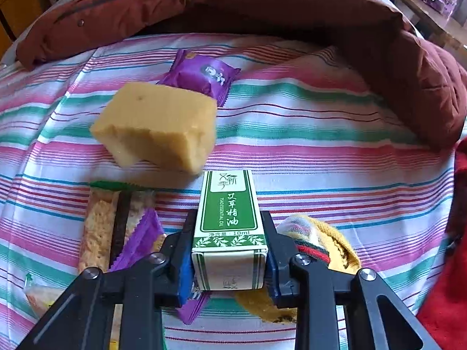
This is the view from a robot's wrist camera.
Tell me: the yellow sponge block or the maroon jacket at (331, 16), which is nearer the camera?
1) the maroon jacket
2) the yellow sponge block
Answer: 2
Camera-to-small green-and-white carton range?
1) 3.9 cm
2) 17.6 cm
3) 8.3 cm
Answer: 3
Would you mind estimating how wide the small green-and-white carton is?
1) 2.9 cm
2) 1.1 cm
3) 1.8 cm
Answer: 1
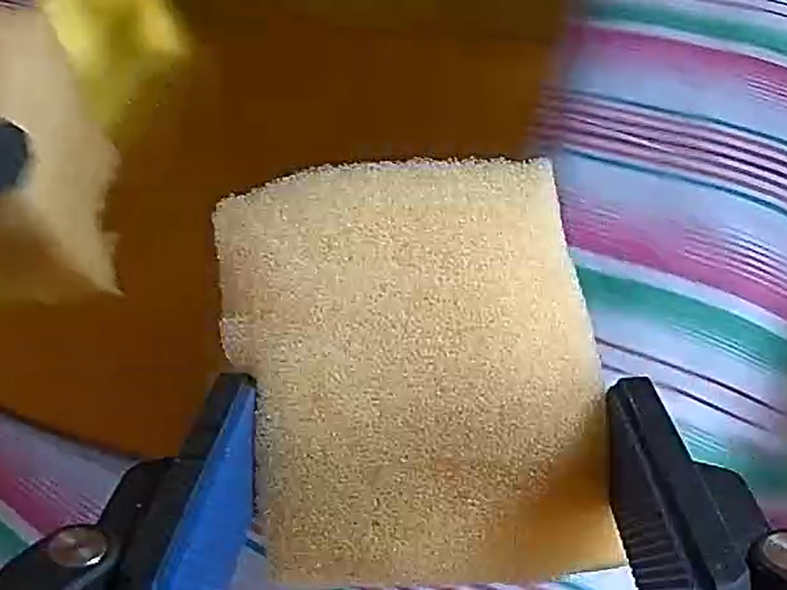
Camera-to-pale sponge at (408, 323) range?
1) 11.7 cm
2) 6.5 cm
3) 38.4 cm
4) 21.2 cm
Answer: 1
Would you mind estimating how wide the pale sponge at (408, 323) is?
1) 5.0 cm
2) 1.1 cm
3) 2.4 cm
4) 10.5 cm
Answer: 1
